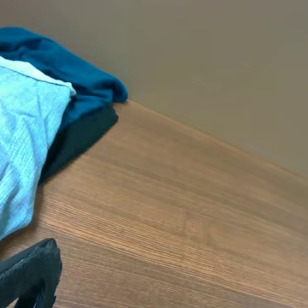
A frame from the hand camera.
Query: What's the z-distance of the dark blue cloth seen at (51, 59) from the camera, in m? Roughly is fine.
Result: It's about 0.50 meters away.
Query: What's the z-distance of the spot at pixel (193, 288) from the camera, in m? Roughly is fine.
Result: It's about 0.29 meters away.
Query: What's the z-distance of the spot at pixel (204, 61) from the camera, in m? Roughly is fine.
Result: It's about 0.54 meters away.
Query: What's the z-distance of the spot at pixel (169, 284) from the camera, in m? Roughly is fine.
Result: It's about 0.28 meters away.
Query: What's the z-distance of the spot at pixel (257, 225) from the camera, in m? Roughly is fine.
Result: It's about 0.42 meters away.
